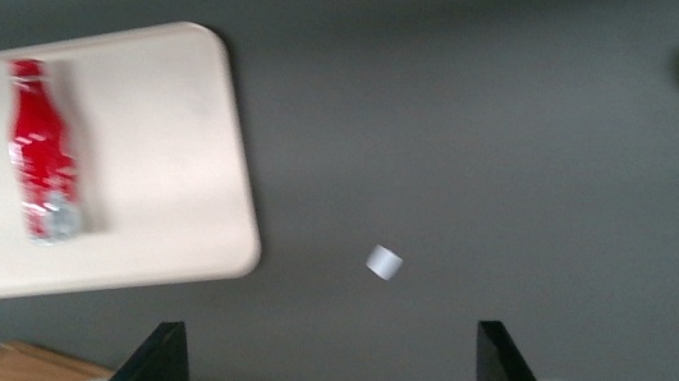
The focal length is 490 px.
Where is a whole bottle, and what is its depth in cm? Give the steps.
Location: (40, 148)
Edge pixels: (22, 58), (59, 240)
Apparent size = √((59 - 22)² + (240 - 58)²) = 186 px
True size ≈ 19.4 cm
Depth = focal length · true size / apparent size = 490 · 19.4 / 186 = 51.1 cm
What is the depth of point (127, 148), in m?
0.524
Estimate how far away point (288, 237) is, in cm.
53.1
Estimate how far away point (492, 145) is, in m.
0.503
